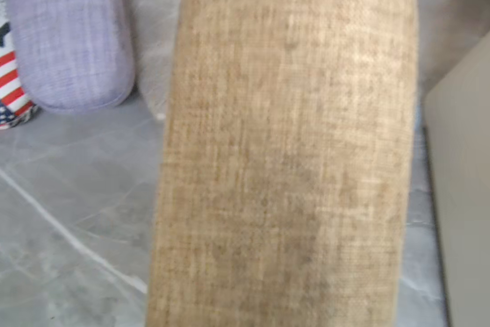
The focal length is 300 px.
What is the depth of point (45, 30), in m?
0.16
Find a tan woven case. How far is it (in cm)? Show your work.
Pixel: (288, 138)
Endpoints: (159, 193), (404, 215)
Size in the image = √((404 − 159)² + (215 − 193)²) = 246 px
Real size ≈ 5.6 cm
Depth = focal length × real size / size in the image = 300 × 5.6 / 246 = 6.8 cm
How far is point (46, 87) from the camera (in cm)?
16.2
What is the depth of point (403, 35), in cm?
6.7
